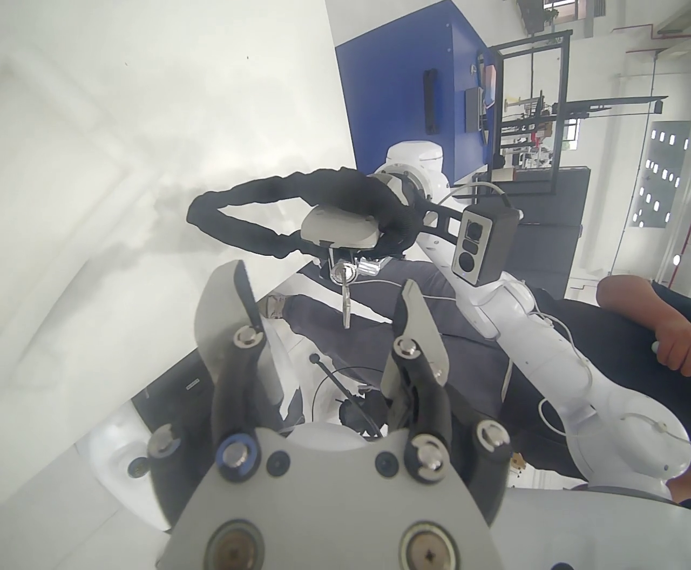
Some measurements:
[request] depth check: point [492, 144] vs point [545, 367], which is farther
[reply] Point [492, 144] lies farther out.
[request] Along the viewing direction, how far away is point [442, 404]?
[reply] Depth: 73 millimetres.
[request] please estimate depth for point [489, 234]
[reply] Point [489, 234] sits about 201 millimetres away.
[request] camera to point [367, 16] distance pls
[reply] Estimated at 1526 millimetres.
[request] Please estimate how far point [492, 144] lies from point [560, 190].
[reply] About 3549 millimetres.
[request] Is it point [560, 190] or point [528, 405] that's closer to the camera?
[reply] Point [528, 405] sits closer.
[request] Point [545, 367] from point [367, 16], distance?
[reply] Straight line: 2154 millimetres.
